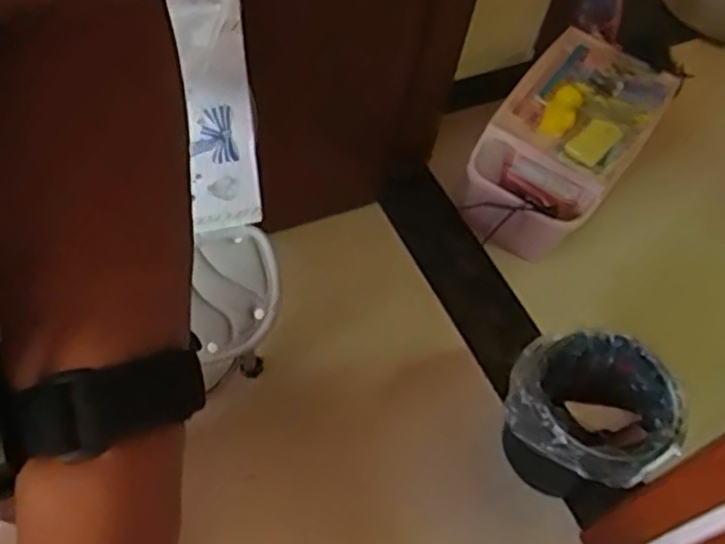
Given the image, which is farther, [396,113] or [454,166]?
[396,113]

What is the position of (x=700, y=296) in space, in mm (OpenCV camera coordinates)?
(844, 66, 1921)

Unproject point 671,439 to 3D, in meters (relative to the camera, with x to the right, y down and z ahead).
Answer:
(0.450, 0.246, 1.102)

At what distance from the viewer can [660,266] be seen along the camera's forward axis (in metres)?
1.971

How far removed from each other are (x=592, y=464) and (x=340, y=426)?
0.444 metres

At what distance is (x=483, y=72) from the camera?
165.8 cm

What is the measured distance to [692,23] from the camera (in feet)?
7.243

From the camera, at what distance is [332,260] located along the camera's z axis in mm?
1457

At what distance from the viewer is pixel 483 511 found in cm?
123.3

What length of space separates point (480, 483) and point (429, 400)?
0.167 m

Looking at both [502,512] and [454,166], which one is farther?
[454,166]

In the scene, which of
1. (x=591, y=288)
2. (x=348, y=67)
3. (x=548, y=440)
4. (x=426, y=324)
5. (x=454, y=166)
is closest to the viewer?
(x=548, y=440)

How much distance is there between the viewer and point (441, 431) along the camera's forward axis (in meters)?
1.300

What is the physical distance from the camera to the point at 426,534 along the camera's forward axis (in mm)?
1216

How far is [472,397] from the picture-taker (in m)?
1.312

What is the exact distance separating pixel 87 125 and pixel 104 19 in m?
0.035

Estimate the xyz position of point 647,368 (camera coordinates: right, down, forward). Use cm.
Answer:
(44.1, 15.1, 117.6)

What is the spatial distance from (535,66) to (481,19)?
163mm

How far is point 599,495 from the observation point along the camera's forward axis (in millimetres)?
1188

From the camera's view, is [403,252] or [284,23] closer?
[403,252]

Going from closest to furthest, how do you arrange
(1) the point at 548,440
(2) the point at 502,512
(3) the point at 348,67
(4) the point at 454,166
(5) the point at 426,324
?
(1) the point at 548,440 < (2) the point at 502,512 < (5) the point at 426,324 < (4) the point at 454,166 < (3) the point at 348,67

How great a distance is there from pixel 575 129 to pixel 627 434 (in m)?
0.589

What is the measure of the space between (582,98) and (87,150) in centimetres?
138.1
